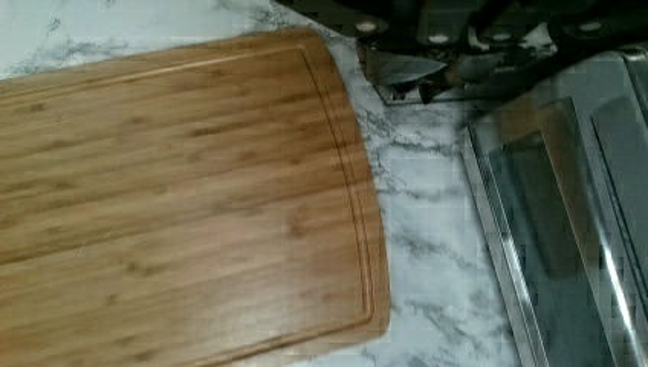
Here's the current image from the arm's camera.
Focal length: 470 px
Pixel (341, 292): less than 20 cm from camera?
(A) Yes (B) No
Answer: B
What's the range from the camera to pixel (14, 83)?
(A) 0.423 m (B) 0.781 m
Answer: A
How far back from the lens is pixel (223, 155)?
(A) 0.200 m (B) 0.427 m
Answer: B
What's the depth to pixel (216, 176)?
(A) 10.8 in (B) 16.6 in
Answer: B
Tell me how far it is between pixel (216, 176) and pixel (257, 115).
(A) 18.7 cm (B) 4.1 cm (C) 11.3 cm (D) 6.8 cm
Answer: D
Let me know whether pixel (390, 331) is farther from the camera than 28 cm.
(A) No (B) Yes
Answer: B
